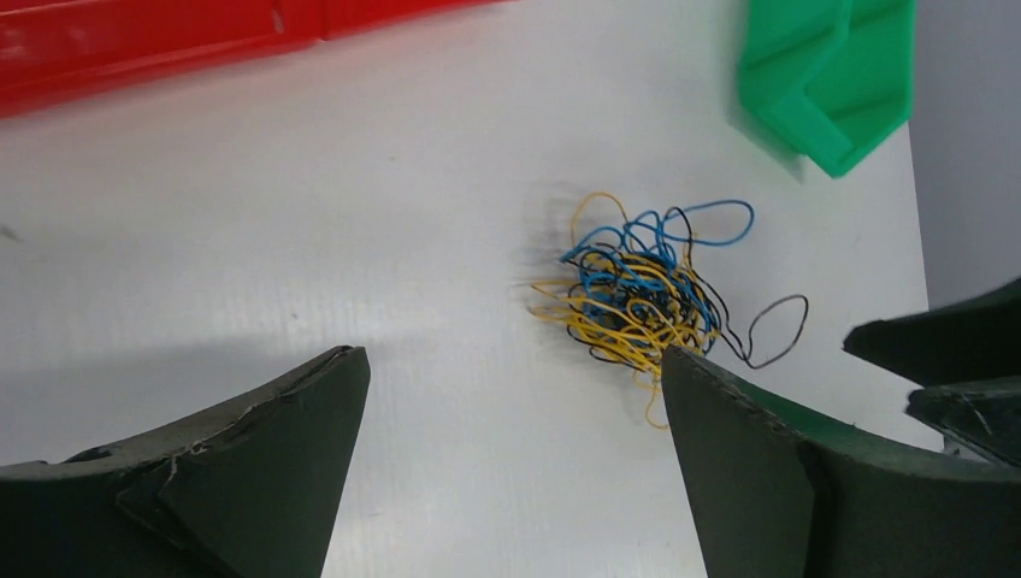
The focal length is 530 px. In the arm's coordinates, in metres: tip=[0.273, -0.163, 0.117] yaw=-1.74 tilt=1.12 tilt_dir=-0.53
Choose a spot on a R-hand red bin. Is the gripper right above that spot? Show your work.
R-hand red bin: at (83, 47)
Spot straight below the gripper: (379, 358)
Gap right in the image ≈ -0.107 m
Gap up in the image ≈ 0.087 m
Image right, in the arm's axes = (cos(yaw), sin(yaw)) = (cos(-1.74), sin(-1.74)) = (-0.168, -0.986)
Image up, in the arm's axes = (-sin(yaw), cos(yaw)) = (0.986, -0.168)
Move = gap right · image right + gap up · image up = -0.107 · (-0.168, -0.986) + 0.087 · (0.986, -0.168) = (0.104, 0.091) m
Target = tip + move = (0.273, -0.163) + (0.104, 0.091) = (0.377, -0.072) m
Length of the move = √(0.104² + 0.091²) = 0.138 m
Lined up (within 0.02 m)? 0.138 ≥ 0.02, so no
